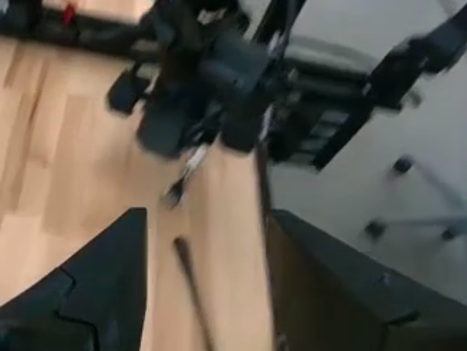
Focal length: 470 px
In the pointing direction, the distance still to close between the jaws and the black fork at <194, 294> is 34 cm.
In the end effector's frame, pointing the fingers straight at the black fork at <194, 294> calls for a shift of 2 cm right and 28 cm down.
